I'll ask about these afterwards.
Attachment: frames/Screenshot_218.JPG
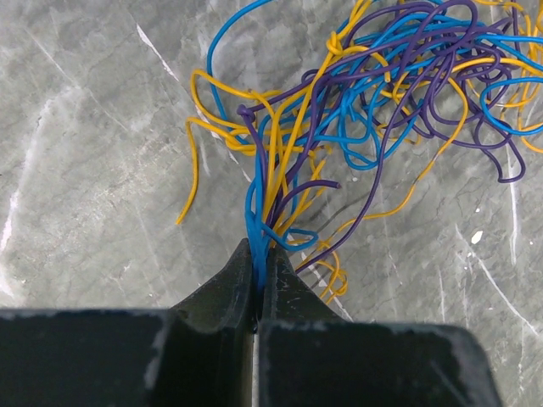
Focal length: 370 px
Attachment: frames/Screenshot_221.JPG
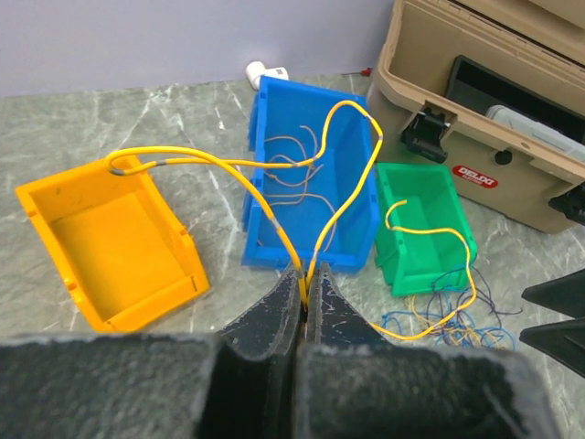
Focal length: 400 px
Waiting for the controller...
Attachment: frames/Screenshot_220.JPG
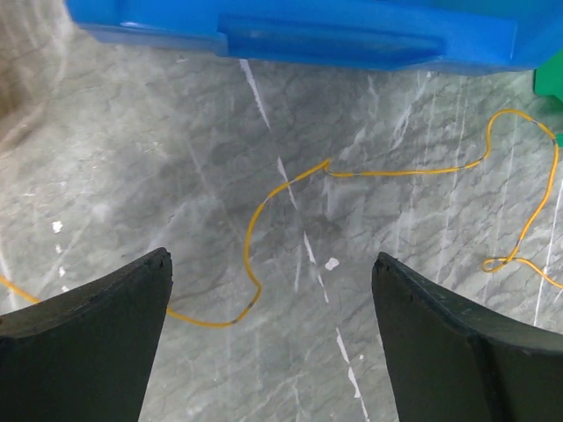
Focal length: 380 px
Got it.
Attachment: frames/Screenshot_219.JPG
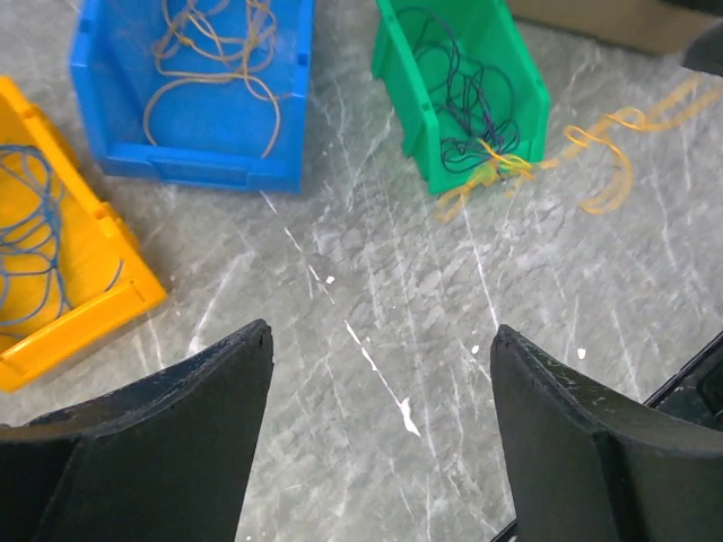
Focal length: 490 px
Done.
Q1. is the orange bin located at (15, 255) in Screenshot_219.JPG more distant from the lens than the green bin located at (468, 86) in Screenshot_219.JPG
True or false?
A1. False

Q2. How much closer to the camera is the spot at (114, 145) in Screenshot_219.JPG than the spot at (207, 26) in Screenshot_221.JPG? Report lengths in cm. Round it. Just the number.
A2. 20

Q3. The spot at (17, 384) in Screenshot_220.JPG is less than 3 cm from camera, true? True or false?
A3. False

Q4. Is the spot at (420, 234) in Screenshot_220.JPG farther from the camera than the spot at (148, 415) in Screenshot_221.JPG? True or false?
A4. True

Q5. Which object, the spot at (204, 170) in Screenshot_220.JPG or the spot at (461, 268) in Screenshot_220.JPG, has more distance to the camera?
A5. spot at (461, 268) in Screenshot_220.JPG

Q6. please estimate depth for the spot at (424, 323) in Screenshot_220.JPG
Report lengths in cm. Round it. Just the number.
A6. 9

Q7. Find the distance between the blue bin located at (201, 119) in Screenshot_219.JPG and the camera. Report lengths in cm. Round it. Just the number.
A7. 45

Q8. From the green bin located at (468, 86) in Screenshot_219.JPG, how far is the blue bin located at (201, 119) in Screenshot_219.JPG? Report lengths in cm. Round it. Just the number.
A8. 26

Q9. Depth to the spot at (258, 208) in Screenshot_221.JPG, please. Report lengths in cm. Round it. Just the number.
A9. 44

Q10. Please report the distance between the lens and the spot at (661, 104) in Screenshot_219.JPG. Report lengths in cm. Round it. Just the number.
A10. 54

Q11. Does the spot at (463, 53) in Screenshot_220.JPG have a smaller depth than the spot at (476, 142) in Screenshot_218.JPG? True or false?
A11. True

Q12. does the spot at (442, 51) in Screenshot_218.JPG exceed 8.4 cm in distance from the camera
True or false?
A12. True

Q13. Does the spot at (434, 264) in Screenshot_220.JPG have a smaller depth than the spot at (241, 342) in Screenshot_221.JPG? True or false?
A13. False

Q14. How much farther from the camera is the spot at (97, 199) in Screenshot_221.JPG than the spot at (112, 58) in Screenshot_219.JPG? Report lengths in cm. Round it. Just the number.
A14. 13

